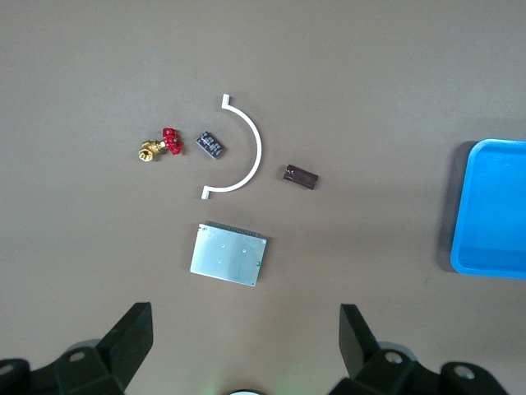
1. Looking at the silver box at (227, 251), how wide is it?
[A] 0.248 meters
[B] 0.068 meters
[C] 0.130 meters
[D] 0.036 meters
[C] 0.130 meters
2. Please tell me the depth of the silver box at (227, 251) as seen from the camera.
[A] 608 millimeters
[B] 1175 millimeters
[A] 608 millimeters
